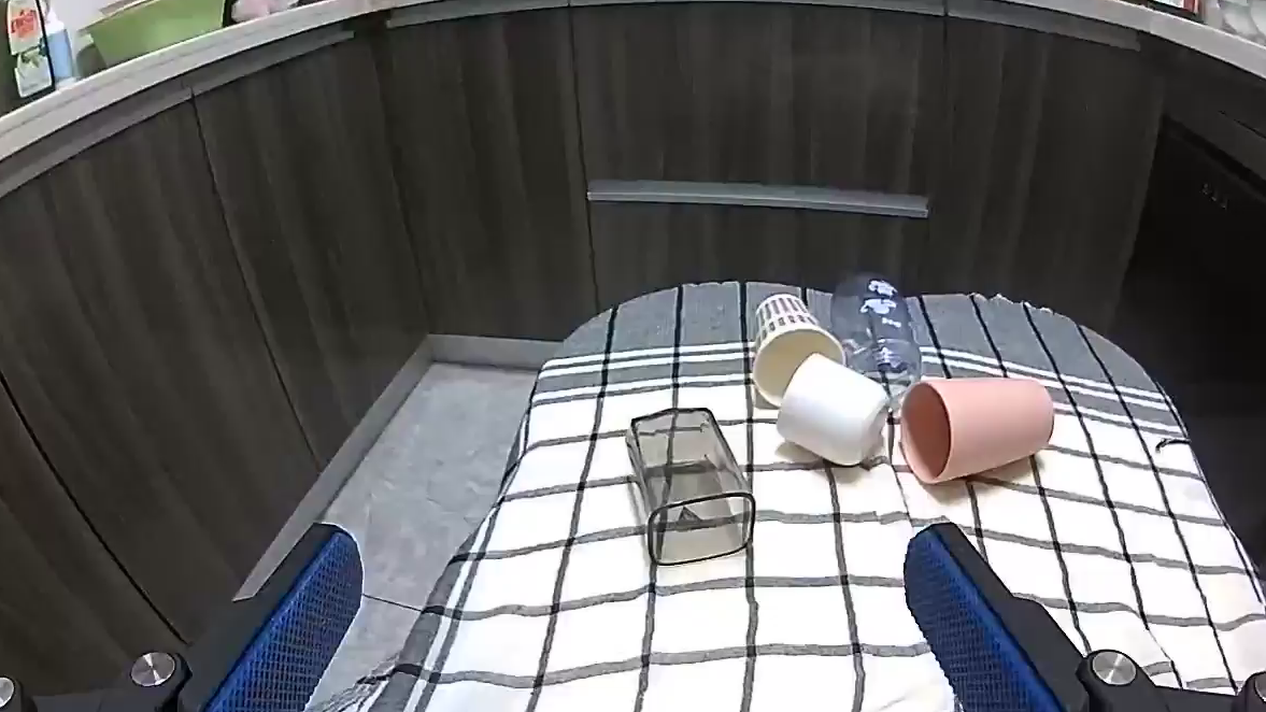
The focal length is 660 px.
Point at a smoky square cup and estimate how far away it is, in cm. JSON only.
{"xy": [690, 500], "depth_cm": 37.0}
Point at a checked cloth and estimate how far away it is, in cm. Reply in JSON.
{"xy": [693, 687], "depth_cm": 31.7}
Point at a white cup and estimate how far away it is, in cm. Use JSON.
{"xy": [834, 409], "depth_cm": 43.1}
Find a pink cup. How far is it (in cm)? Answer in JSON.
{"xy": [980, 427], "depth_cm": 39.6}
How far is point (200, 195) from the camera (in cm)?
70.7
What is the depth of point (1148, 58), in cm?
74.6
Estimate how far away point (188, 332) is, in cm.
71.0
